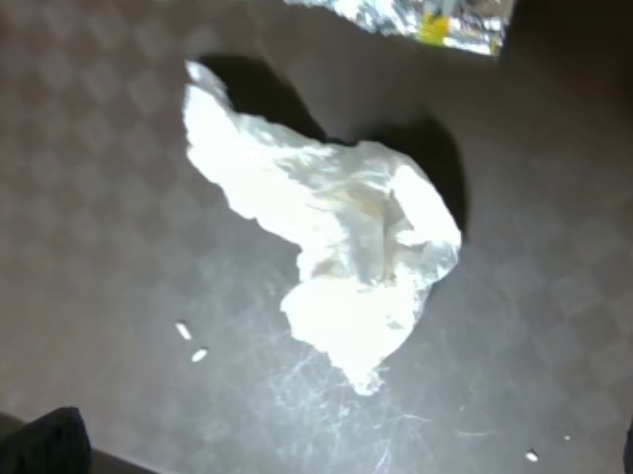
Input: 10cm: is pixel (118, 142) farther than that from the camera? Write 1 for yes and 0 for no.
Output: 1
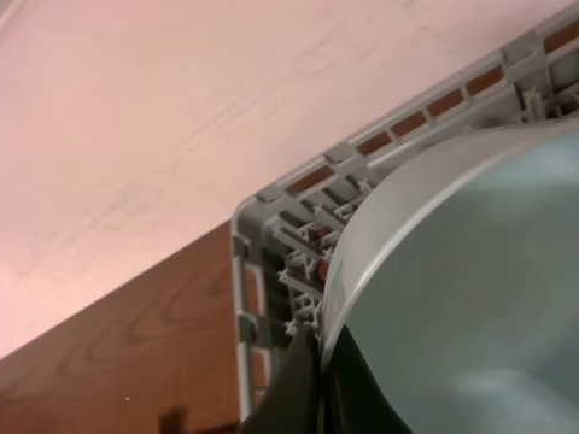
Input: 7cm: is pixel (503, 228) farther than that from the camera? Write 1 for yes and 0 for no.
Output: 1
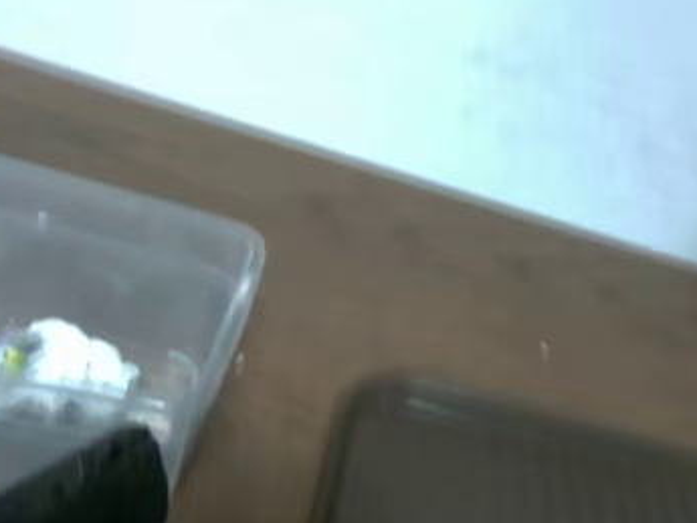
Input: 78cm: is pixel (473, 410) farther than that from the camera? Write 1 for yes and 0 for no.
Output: 0
